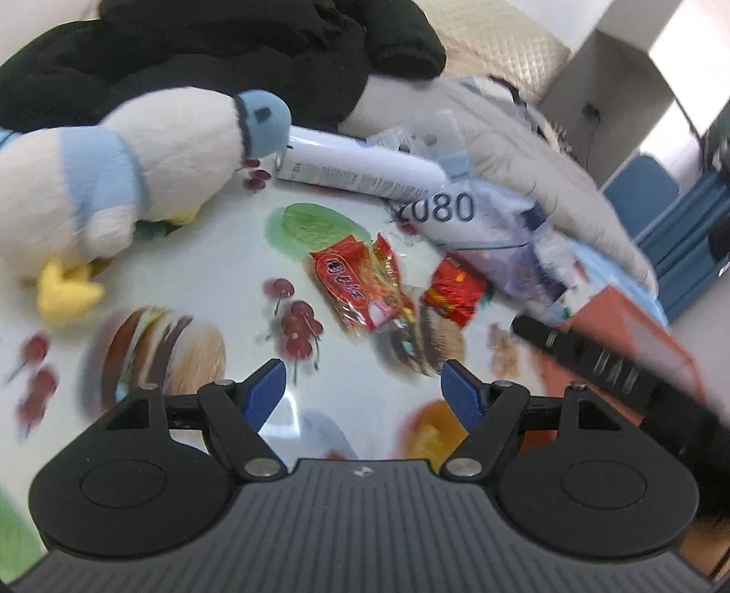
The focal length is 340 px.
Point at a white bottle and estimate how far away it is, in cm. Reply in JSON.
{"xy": [315, 157], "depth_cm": 32.8}
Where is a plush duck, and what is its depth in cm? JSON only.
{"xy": [132, 157], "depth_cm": 16.8}
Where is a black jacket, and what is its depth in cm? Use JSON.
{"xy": [313, 52], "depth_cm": 40.1}
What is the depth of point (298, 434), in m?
0.20
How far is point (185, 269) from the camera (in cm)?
23.9
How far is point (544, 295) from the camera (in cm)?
38.5
